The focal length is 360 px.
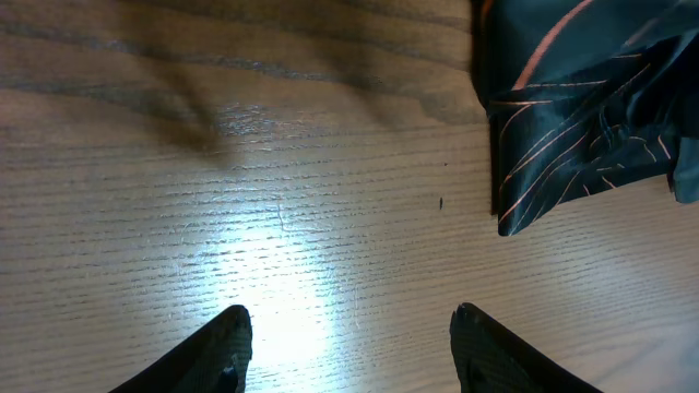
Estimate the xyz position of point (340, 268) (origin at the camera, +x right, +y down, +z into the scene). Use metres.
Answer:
(-0.005, 0.032, 0.159)

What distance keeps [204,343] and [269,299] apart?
8.6cm

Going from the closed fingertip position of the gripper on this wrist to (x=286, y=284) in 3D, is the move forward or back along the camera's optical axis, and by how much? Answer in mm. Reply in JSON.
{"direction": "forward", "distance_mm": 58}

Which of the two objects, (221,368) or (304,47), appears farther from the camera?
(304,47)

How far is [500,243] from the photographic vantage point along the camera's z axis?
185 millimetres

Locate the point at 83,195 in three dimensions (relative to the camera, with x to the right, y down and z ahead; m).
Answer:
(-0.089, 0.000, 0.117)

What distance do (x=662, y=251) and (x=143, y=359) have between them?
0.309m

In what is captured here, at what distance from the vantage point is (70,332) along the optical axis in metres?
0.132

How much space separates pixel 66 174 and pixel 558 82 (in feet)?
0.620

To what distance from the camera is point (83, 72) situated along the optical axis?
105 millimetres

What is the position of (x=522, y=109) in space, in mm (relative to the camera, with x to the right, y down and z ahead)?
(73, -38, 152)

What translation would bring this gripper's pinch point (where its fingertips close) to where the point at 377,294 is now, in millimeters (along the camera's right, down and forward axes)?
(13, 13, 76)

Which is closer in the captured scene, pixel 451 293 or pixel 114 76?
pixel 114 76

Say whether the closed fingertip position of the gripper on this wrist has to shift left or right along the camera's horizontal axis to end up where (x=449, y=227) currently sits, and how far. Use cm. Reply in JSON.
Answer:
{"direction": "right", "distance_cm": 4.7}

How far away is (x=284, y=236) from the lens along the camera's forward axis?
145 millimetres

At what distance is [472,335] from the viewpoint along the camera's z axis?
3.15 inches

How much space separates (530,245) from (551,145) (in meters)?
0.059

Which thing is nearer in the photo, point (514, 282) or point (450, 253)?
point (450, 253)

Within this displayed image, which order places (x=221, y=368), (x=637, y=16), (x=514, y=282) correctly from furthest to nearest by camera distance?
(x=514, y=282)
(x=637, y=16)
(x=221, y=368)

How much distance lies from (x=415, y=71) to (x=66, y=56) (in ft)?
0.372

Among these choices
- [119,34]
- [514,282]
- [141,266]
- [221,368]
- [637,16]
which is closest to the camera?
[221,368]

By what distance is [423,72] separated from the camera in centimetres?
13.8

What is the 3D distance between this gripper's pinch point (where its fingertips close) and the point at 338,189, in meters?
0.062

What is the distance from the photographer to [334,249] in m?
0.155

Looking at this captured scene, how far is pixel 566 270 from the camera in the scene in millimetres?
211

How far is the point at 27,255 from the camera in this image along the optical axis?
0.118 m

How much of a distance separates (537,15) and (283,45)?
10.0cm
